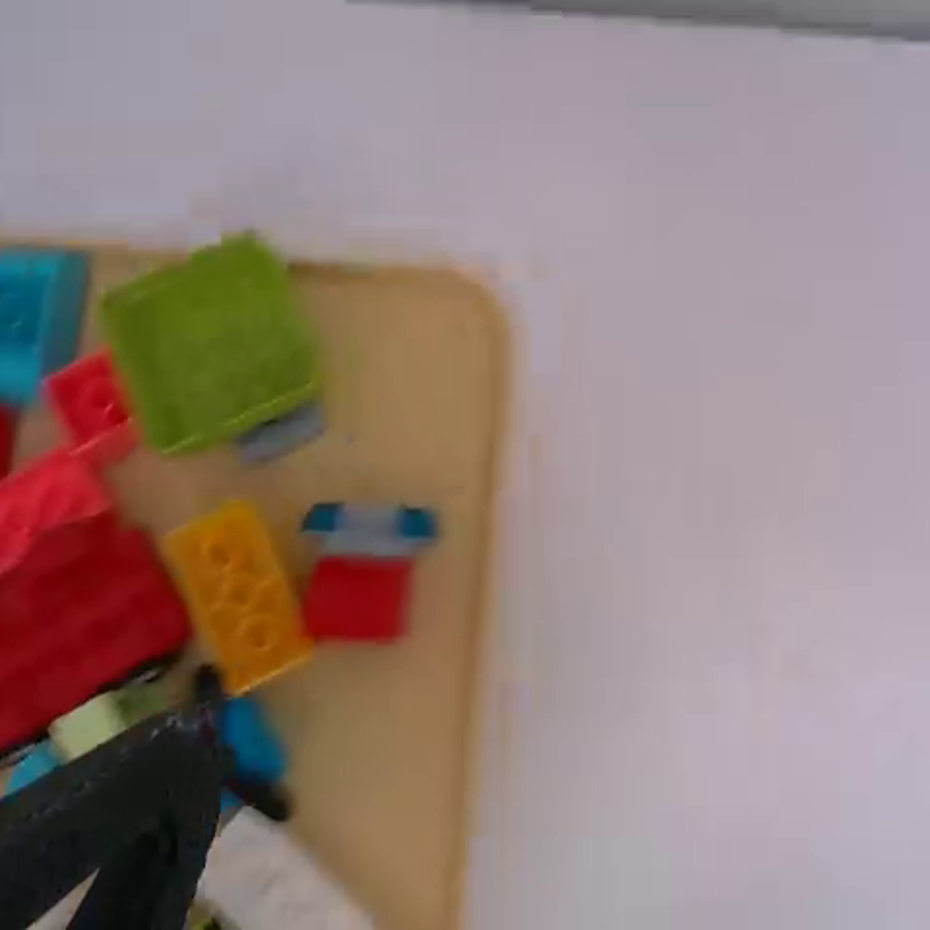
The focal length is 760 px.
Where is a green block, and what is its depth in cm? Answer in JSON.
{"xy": [216, 347], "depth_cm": 28.6}
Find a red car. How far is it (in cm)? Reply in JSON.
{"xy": [59, 642], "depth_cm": 26.2}
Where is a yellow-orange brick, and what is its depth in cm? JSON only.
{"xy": [243, 591], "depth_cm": 27.2}
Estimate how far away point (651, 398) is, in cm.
31.1
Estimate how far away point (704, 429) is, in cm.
30.9
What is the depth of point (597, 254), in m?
0.32
